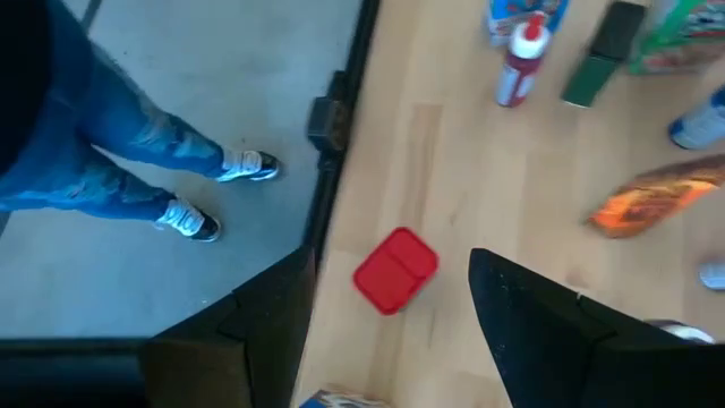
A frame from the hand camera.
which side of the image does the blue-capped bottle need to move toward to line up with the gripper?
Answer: Left.
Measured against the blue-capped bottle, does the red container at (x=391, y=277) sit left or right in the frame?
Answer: Left.
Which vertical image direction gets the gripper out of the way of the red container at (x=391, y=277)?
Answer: Up.
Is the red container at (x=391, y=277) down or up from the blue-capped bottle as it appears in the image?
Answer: Down.
